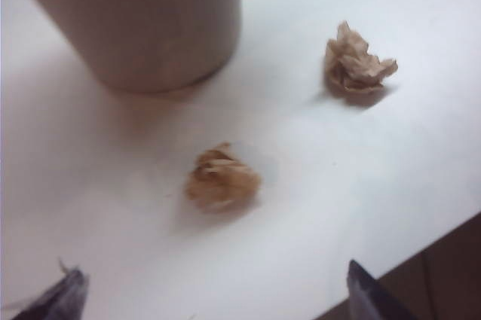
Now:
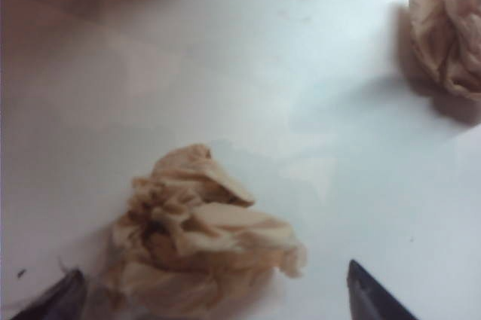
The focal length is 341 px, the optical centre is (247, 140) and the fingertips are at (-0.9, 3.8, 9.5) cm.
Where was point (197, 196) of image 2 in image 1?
[213, 157]
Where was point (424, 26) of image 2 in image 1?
[331, 65]
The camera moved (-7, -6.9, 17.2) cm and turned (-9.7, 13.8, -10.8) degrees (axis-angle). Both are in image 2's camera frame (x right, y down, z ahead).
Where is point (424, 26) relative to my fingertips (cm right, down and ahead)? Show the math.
Same point in image 1: (331, 65)
Lens distortion: small
Corrected for the turn = (331, 65) rotated by (9.7, -13.8, 10.8) degrees = (268, 15)
Disparity in x = 268 - 424 = -156 px
Pixels from centre = 268 - 247 = 21 px
Depth = (focal length * move right - pixels from centre * move ahead) / disparity = (341 * (-7) - 21 * 17.2) / (-156) = (-2387 - 361.2) / (-156) = -2748.2 / (-156) = 17.6 cm
Right of the camera = (x - centre x) * depth / focal length = (424 - 247) * 17.6 / 341 = 9.1 cm
Down from the camera = (y - centre y) * depth / focal length = (26 - 140) * 17.6 / 341 = -5.9 cm
From the fingertips = (right, down, depth) - fingertips = (9.1, -5.9, 17.6) - (-0.9, 3.8, 9.5) = (10.0, -9.7, 8.1) cm
If I closed now, would that point be between the fingertips? no
